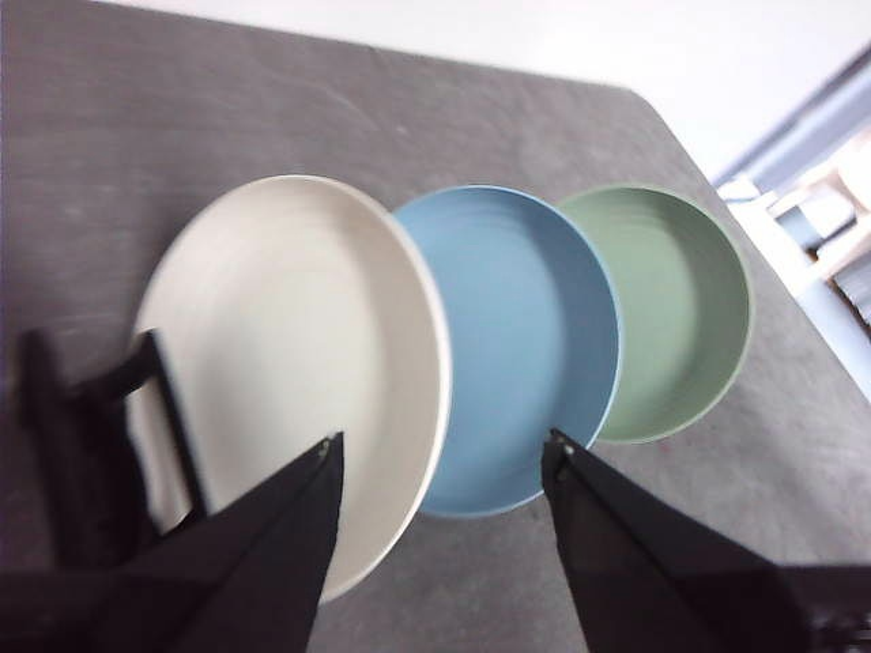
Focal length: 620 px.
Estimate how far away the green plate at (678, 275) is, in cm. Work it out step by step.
True size ≈ 18.1 cm
Opposite edges: (644, 186), (685, 426)
Size in the image = √((685 - 644)² + (426 - 186)²) = 243 px
Depth = focal length × true size / size in the image = 620 × 18.1 / 243 = 46.2 cm
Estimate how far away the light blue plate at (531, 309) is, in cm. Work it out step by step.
True size ≈ 18.7 cm
Opposite edges: (499, 188), (528, 500)
Size in the image = √((528 - 499)² + (500 - 188)²) = 313 px
Depth = focal length × true size / size in the image = 620 × 18.7 / 313 = 37.0 cm
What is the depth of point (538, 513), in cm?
47.1
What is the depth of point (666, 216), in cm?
47.4
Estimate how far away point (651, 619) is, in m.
0.083
